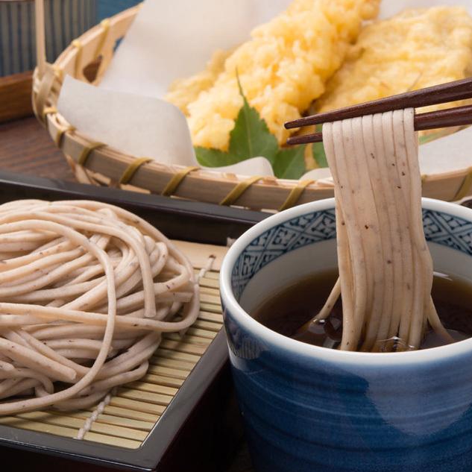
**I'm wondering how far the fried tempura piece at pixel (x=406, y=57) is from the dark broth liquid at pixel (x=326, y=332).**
8.7 in.

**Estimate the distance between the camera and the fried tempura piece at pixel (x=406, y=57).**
21.7 in.

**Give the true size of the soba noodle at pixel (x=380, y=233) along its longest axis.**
2.4 in.

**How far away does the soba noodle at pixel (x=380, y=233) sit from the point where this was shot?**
13.4 in.

